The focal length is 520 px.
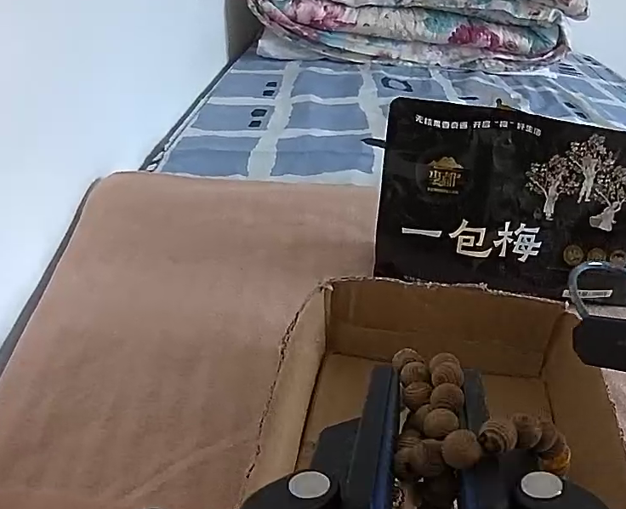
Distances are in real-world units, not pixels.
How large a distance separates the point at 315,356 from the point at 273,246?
0.161 metres

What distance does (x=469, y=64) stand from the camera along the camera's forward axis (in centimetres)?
106.6

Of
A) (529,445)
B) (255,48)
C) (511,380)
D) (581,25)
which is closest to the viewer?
(529,445)

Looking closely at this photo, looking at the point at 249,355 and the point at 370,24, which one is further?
the point at 370,24

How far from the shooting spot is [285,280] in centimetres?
42.9

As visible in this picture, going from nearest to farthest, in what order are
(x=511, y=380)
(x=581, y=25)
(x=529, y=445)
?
1. (x=529, y=445)
2. (x=511, y=380)
3. (x=581, y=25)

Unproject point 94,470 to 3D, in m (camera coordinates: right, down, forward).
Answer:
(-0.135, 0.125, 0.276)

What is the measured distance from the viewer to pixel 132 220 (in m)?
0.482

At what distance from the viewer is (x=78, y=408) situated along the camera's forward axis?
0.313m

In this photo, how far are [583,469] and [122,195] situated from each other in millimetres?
463

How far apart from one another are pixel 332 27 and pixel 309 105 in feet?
0.966

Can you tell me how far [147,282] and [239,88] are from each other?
594 mm

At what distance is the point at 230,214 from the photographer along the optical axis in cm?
50.1

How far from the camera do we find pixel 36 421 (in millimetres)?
300

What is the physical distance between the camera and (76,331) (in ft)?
1.212

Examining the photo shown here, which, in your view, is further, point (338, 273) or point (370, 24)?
point (370, 24)

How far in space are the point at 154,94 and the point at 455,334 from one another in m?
0.544

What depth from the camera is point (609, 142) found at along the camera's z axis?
1.141 feet

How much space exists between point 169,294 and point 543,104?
0.814 meters

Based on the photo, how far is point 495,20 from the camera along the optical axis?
1022 mm

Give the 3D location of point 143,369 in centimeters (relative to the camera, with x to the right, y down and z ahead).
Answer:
(-11.9, 7.7, 34.3)

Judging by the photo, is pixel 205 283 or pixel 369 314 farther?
pixel 205 283

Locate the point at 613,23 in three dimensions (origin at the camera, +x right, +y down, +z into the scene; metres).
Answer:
(0.943, -0.767, 1.384)
